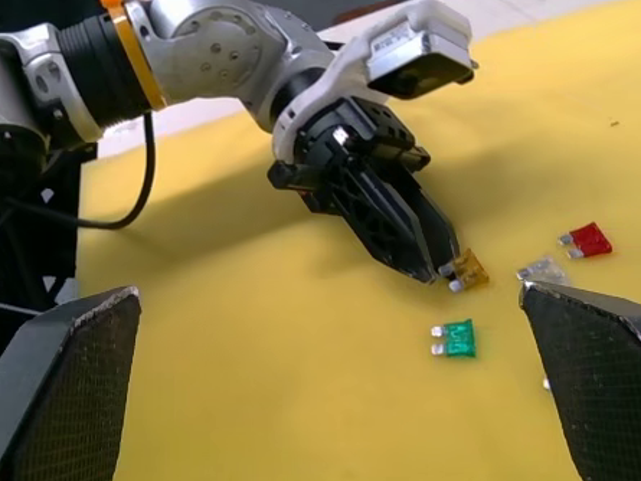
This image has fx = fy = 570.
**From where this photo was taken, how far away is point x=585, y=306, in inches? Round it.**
~3 in

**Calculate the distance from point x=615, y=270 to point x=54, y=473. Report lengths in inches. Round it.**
~11 in

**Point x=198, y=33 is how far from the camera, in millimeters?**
~304 mm

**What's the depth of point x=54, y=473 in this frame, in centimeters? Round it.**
~6 cm

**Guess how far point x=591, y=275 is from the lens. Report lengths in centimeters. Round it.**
~28 cm

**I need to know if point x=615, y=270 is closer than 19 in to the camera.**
yes

